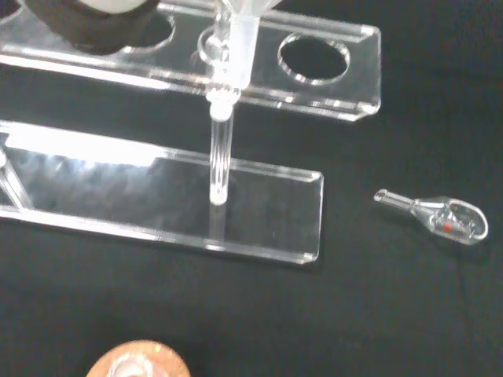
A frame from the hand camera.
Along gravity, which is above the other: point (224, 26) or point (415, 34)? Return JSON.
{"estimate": "point (224, 26)"}
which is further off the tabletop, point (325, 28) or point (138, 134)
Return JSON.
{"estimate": "point (325, 28)"}
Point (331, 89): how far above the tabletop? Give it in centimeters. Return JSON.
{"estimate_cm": 19}
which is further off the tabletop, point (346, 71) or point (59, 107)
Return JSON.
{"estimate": "point (346, 71)"}
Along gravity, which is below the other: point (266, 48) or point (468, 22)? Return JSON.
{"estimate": "point (468, 22)"}
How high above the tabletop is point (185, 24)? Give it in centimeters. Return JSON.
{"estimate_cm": 19}
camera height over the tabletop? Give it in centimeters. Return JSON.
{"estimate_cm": 39}
